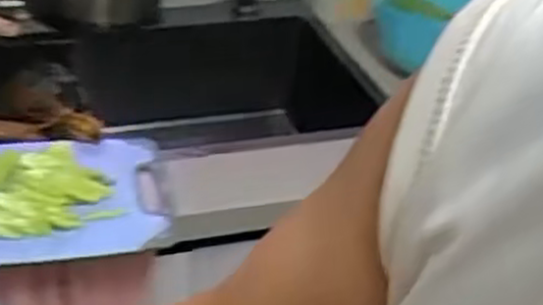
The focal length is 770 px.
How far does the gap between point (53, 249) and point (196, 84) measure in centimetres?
59.1

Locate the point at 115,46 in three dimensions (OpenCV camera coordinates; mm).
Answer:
(-256, -174, 1244)

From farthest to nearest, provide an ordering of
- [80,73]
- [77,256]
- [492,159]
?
[80,73] → [77,256] → [492,159]

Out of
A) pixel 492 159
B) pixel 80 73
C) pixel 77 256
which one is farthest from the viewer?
pixel 80 73

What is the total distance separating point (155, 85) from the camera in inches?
52.34

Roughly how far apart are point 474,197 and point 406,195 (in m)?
0.023

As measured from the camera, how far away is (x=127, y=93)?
4.331 ft

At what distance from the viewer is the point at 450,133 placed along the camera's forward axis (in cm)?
23.6

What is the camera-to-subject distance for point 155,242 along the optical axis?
0.865 meters

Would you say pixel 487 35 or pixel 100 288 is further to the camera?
pixel 100 288

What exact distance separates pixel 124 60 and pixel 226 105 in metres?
0.240

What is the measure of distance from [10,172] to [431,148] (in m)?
0.743

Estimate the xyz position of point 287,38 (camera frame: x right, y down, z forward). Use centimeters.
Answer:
(2.6, -20.4, 138.8)

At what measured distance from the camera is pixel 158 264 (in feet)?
3.208

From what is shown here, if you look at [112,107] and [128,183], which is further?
[112,107]

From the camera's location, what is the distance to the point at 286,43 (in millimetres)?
1393

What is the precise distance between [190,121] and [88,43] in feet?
0.897

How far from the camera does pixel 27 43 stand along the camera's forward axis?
115.5 centimetres

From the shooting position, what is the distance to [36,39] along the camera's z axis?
1165 millimetres

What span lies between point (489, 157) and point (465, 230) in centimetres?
2.2

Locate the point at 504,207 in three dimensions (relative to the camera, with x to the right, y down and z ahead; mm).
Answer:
(63, 15, 219)

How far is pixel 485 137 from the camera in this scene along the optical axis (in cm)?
22.8

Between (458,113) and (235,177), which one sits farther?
(235,177)
